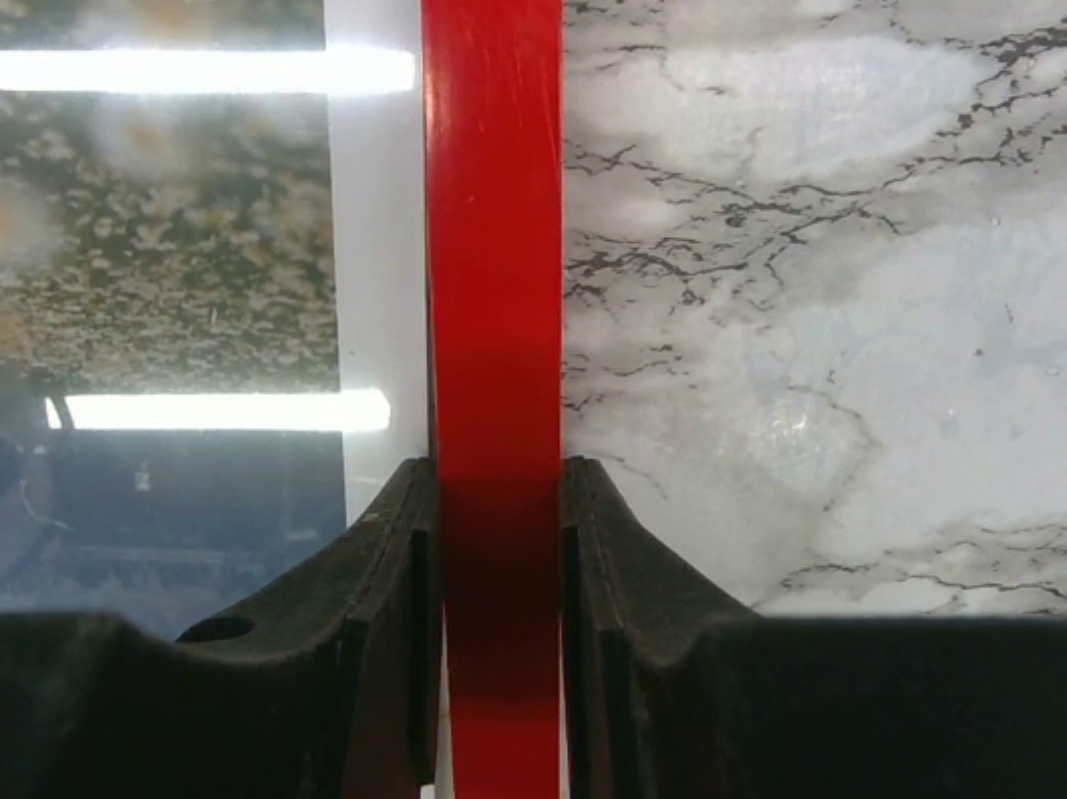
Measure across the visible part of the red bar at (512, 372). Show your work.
Physical size ≈ 1.8 cm
Endpoints: (435, 372), (558, 372)
Apparent size = 558 - 435 = 123 px
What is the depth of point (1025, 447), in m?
0.160
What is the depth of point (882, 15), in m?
0.138
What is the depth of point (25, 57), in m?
0.133
